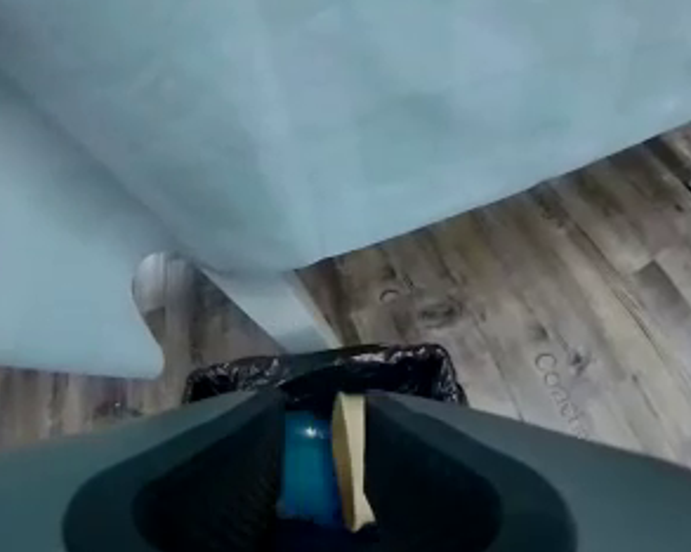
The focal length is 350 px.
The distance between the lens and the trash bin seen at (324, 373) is 0.348 m.
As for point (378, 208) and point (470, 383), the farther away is point (470, 383).
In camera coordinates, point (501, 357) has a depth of 0.596 m.
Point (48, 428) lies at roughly 0.651 m from the camera.
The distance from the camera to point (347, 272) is 0.743 m.
